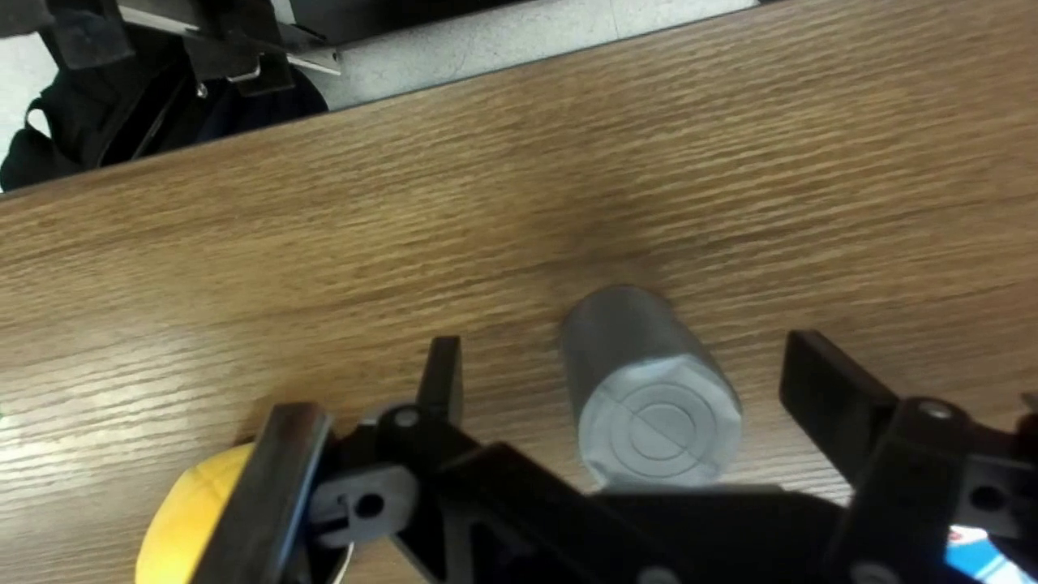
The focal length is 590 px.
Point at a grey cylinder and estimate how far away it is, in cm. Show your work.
Pixel: (658, 410)
Opposite edges: (571, 401), (721, 374)
Apparent span = sqrt((721 - 571)^2 + (401 - 374)^2) = 152 px
Physical span: about 3.8 cm
Depth = focal length * physical span / apparent span = 590 * 3.8 / 152 = 14.8 cm
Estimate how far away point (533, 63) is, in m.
0.189
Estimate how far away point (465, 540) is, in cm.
9.6
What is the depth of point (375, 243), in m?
0.208
